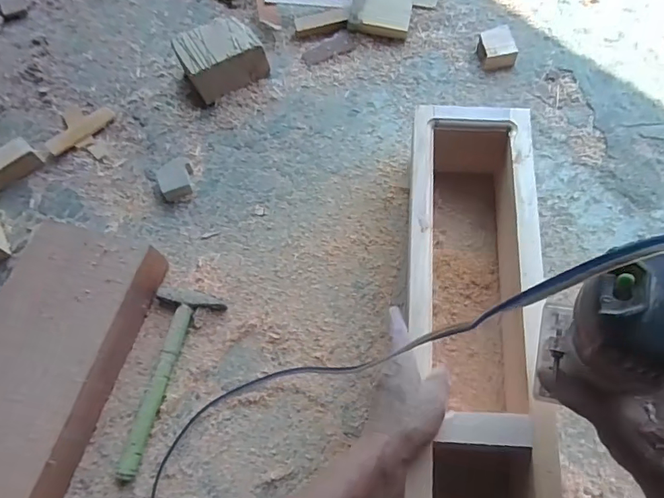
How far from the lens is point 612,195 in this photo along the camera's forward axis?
66.7 centimetres

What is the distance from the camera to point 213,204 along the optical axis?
0.743 meters

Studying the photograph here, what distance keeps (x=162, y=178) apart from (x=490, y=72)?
0.544 m

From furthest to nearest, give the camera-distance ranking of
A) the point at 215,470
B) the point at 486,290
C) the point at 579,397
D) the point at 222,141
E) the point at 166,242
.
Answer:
1. the point at 222,141
2. the point at 166,242
3. the point at 486,290
4. the point at 215,470
5. the point at 579,397

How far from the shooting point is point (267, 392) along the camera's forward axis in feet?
1.975

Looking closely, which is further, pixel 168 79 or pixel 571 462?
pixel 168 79

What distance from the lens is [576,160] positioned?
2.306 feet

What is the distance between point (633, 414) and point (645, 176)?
506 millimetres

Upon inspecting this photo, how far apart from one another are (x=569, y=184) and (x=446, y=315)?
28.1 cm

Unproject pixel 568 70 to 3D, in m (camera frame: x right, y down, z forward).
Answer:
(0.388, -0.289, 0.775)

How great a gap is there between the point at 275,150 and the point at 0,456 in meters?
0.523

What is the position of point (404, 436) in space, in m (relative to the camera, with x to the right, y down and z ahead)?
(0.065, 0.167, 0.407)

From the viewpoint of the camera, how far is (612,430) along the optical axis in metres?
0.304

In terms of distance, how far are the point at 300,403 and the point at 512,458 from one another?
0.260 meters

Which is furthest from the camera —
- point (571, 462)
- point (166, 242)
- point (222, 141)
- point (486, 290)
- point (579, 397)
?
point (222, 141)

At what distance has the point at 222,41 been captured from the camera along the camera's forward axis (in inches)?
31.92

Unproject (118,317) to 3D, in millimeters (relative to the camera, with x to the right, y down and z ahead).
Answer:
(-260, 88, 618)

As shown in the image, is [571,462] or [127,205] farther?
[127,205]

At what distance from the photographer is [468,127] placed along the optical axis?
630 millimetres

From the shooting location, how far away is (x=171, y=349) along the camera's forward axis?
630 millimetres

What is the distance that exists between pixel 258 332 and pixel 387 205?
0.259m

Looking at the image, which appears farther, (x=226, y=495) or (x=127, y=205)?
(x=127, y=205)

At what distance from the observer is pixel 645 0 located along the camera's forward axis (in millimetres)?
815
